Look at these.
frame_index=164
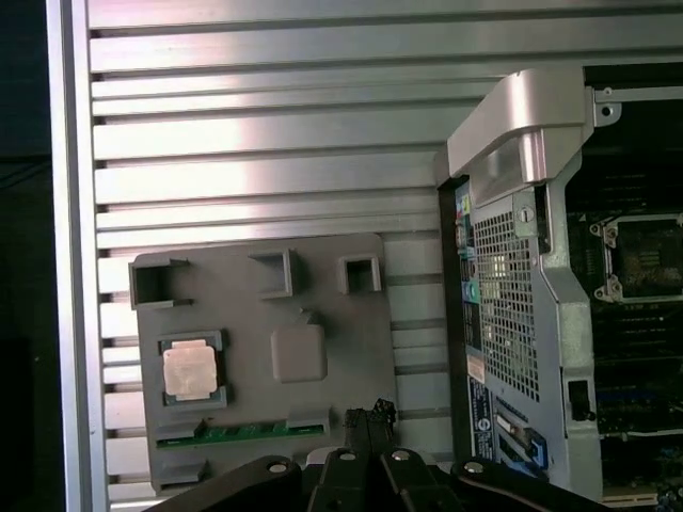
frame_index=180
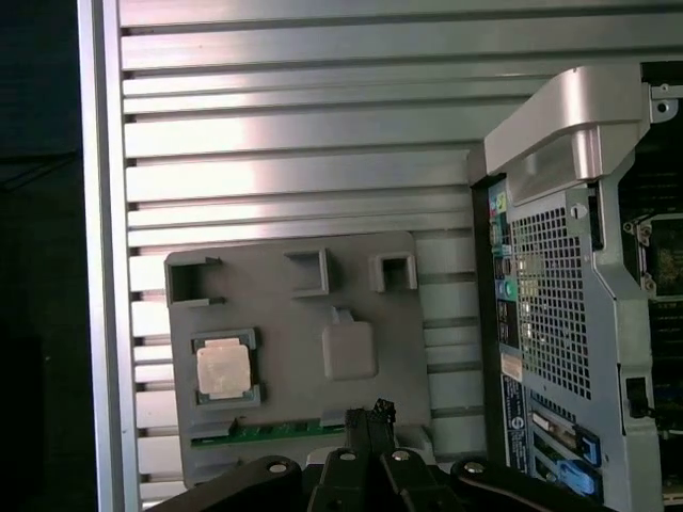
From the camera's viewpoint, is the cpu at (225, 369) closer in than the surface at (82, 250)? Yep
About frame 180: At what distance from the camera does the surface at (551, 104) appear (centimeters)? That's 22.7 cm.
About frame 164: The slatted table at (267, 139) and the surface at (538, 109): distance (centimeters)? Close to 23.7 cm.
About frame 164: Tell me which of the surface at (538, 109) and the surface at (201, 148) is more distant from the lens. The farther one is the surface at (201, 148).
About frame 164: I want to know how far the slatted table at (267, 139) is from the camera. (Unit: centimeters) Around 37.9 cm.
